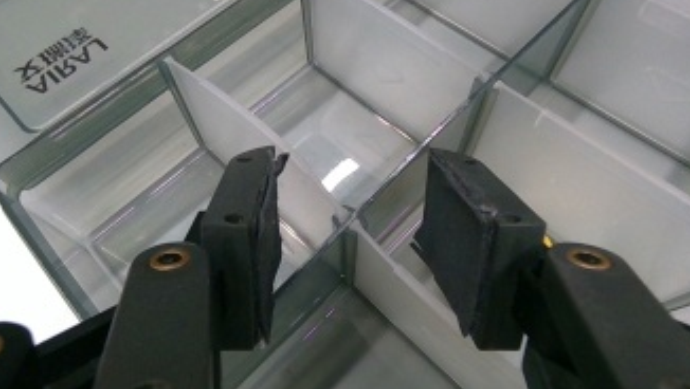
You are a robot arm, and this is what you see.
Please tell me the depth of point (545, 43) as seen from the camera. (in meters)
It's about 0.120 meters away.
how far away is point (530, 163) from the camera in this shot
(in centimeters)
Approximately 11.6 centimeters.
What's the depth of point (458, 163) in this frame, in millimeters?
Roughly 87 millimeters from the viewpoint.
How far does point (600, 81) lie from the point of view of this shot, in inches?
About 5.7 inches from the camera.
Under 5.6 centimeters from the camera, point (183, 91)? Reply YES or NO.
NO
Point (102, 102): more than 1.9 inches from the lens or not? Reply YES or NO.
YES
